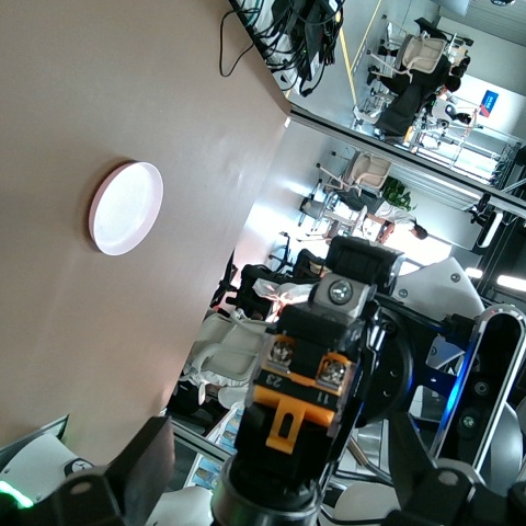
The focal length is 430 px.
How far sideways, vertically and forward or back is the switch at (300, 416) from the tool tip?
A: right by 0.008 m, then up by 0.024 m, then back by 0.044 m
B: right by 0.008 m, then down by 0.024 m, then back by 0.044 m
A
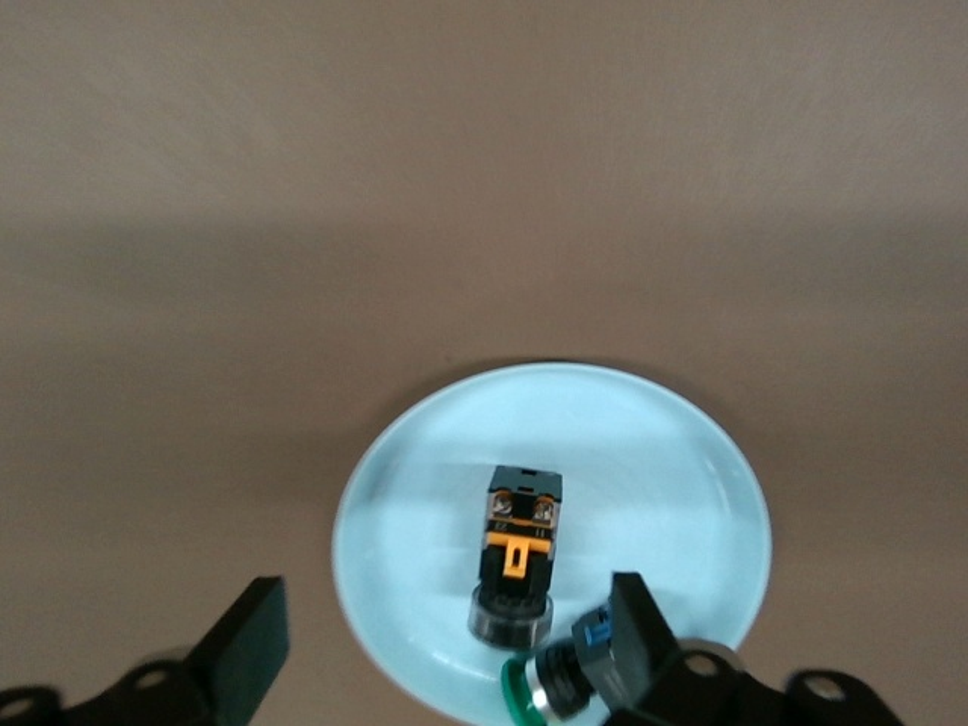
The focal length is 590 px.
How far sideways, vertically and forward or back is the green-capped switch at (560, 685) from the tool tip?
A: right by 0.042 m, then up by 0.089 m, then forward by 0.091 m
B: right by 0.042 m, then down by 0.089 m, then forward by 0.091 m
C: left by 0.042 m, then down by 0.089 m, then forward by 0.091 m
D: left by 0.042 m, then up by 0.089 m, then forward by 0.091 m
B
